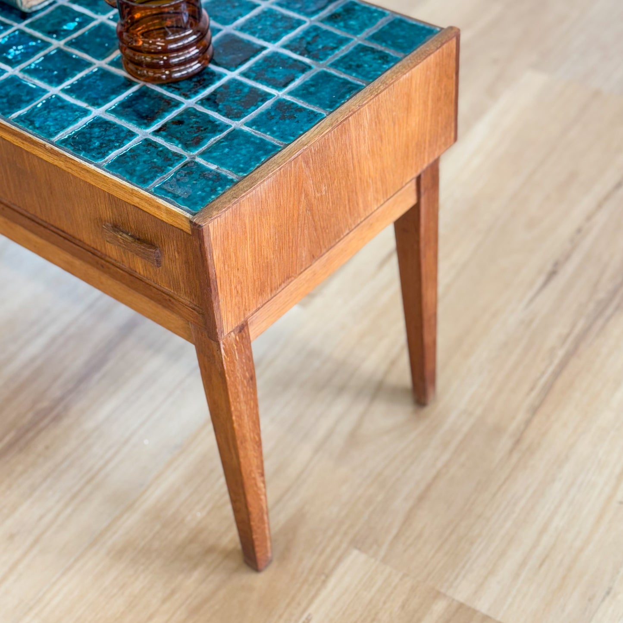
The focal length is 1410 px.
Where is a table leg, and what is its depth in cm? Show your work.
Pixel: (420, 280)
Endpoints: (420, 403), (425, 169)
Apparent span = √((425 − 420)² + (403 − 169)²) = 234 px
True span ≈ 26.6 cm
Depth = focal length × true span ÷ apparent span = 1410 × 26.6 ÷ 234 = 160.3 cm
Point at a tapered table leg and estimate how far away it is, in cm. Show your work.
Pixel: (238, 434)
Endpoints: (223, 339), (260, 569)
Apparent span = √((260 − 223)² + (569 − 339)²) = 233 px
True span ≈ 23.2 cm
Depth = focal length × true span ÷ apparent span = 1410 × 23.2 ÷ 233 = 140.4 cm
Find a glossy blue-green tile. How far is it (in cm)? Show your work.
Pixel: (194, 186)
Endpoints: (154, 191), (235, 180)
Apparent span = √((235 − 154)² + (191 − 180)²) = 82 px
True span ≈ 7.2 cm
Depth = focal length × true span ÷ apparent span = 1410 × 7.2 ÷ 82 = 123.8 cm
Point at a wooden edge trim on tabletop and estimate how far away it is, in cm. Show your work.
Pixel: (323, 127)
Endpoints: (196, 222), (456, 28)
Apparent span = √((456 − 196)² + (222 − 28)²) = 324 px
True span ≈ 29.5 cm
Depth = focal length × true span ÷ apparent span = 1410 × 29.5 ÷ 324 = 128.4 cm
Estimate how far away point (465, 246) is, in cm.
198.4
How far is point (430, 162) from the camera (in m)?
1.459
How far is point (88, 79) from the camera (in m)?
1.365
